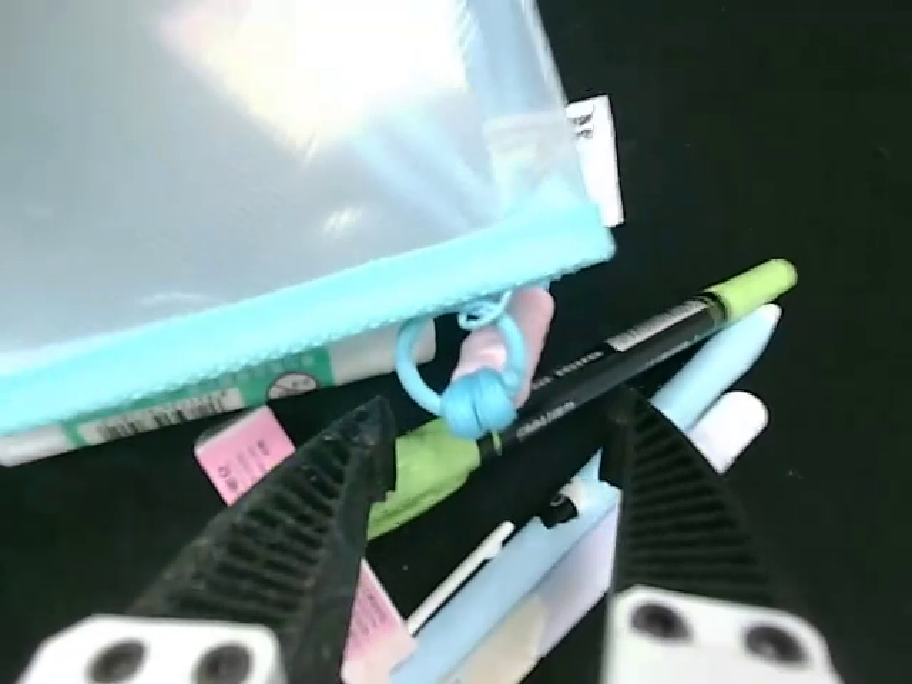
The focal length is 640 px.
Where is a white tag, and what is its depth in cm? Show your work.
Pixel: (594, 140)
Opposite edges: (586, 98), (618, 224)
Size in pixels = sqrt((618 - 586)^2 + (224 - 98)^2) = 130 px
Actual size ≈ 3.2 cm
Distance from the camera = focal length * actual size / size in pixels = 640 * 3.2 / 130 = 15.8 cm
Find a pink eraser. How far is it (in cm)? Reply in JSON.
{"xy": [244, 456], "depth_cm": 12.3}
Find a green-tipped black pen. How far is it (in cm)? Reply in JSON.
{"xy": [627, 346], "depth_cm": 15.2}
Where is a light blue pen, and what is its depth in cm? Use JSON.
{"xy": [684, 392], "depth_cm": 16.2}
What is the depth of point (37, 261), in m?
0.128
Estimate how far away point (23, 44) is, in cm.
12.9
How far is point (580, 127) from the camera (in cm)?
16.2
